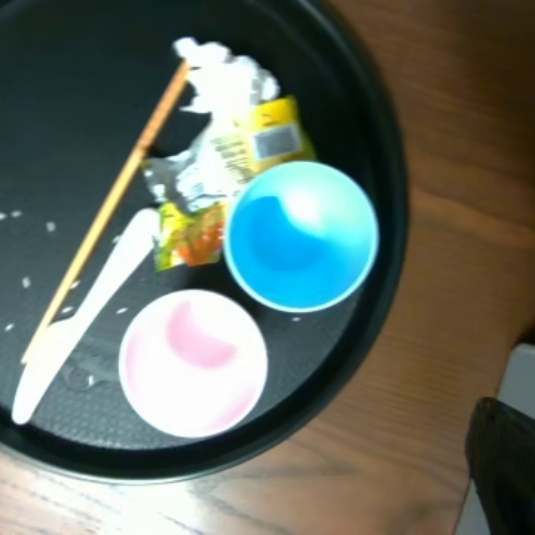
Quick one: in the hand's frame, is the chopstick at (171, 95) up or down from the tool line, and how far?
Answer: Up by 4.0 centimetres.
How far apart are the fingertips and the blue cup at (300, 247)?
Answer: 23.1 centimetres.
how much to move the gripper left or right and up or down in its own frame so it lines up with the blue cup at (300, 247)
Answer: Right by 5.0 centimetres, down by 4.9 centimetres.
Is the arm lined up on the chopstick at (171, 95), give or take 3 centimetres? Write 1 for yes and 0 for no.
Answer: 0
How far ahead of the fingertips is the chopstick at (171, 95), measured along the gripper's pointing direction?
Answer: 27.0 centimetres.
